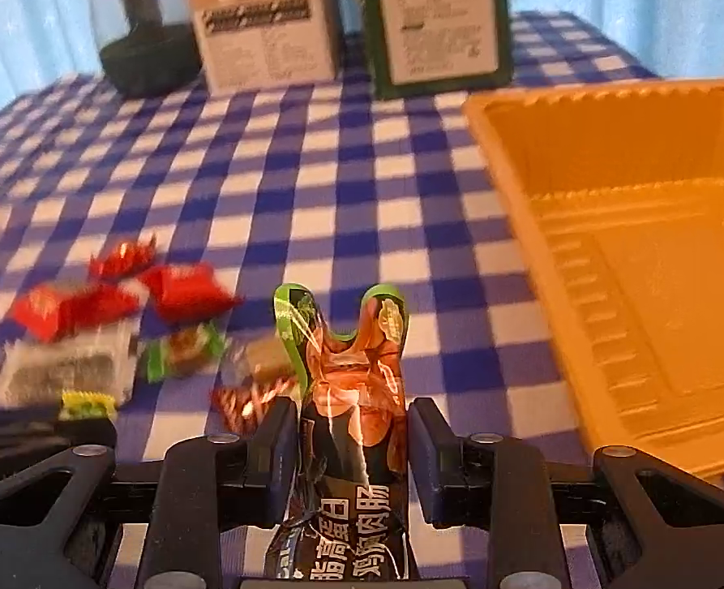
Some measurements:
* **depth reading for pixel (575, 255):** 13.1 in
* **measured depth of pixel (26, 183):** 19.6 in
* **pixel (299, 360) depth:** 6.1 in
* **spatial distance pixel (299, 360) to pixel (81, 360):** 7.3 in
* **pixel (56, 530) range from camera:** 2.6 in
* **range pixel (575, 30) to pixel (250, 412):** 23.6 in
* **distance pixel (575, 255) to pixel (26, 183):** 18.5 in
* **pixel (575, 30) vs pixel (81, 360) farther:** Pixel (575, 30)
